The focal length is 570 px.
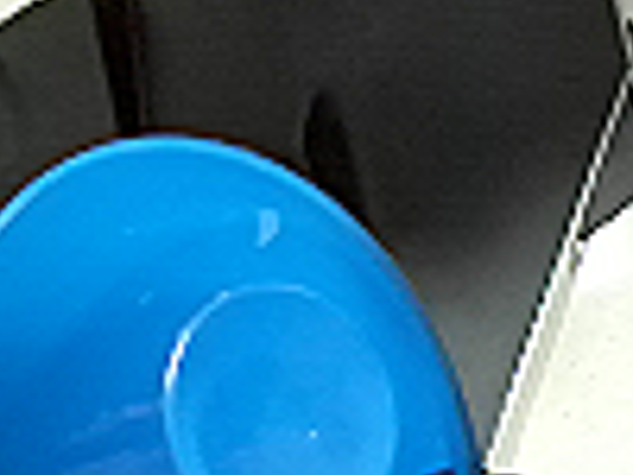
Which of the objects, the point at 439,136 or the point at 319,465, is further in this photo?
the point at 439,136

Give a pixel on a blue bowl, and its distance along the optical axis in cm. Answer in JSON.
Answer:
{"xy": [193, 357], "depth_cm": 19.4}

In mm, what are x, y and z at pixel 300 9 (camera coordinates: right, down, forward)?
(-12, -180, 458)

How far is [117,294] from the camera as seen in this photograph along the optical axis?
19.0 centimetres

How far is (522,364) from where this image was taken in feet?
1.232

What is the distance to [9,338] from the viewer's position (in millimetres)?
178

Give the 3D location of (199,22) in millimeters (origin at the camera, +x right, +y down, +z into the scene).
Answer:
(-108, -201, 550)

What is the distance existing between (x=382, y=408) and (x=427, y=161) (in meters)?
0.272

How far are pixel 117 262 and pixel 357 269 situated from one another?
8.2cm

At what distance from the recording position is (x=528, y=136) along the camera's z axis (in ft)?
1.236

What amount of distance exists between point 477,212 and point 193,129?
287 millimetres

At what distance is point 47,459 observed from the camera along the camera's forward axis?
7.12 inches

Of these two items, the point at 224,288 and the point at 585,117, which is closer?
the point at 224,288

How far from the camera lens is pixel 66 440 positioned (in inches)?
7.25

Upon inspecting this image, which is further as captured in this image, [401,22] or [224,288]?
[401,22]

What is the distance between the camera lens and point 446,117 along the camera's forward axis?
404 mm

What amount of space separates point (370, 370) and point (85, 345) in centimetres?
9.1

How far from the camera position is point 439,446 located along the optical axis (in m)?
0.142
